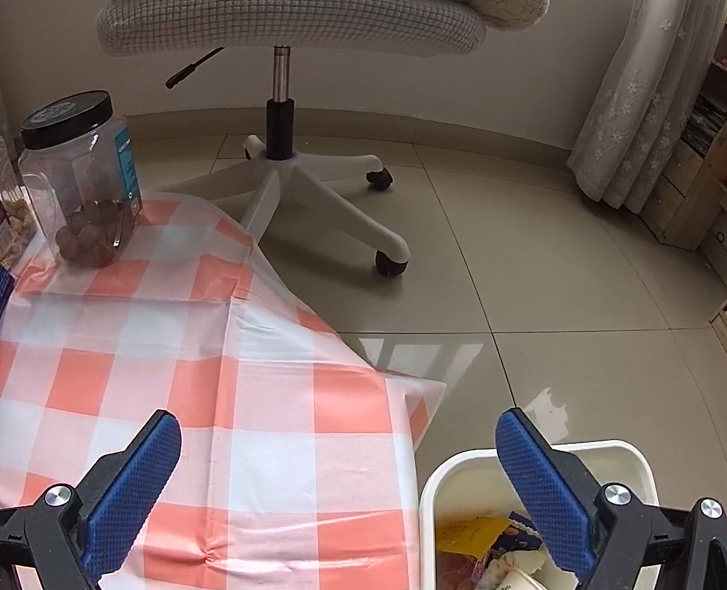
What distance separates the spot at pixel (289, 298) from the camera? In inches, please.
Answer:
15.5 inches
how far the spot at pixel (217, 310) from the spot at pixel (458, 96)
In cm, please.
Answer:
111.8 centimeters
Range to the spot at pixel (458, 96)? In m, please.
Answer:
1.109 meters
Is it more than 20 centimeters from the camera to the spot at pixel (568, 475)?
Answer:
no
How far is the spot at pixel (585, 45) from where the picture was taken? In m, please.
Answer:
0.947 meters
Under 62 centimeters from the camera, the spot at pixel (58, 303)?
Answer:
yes
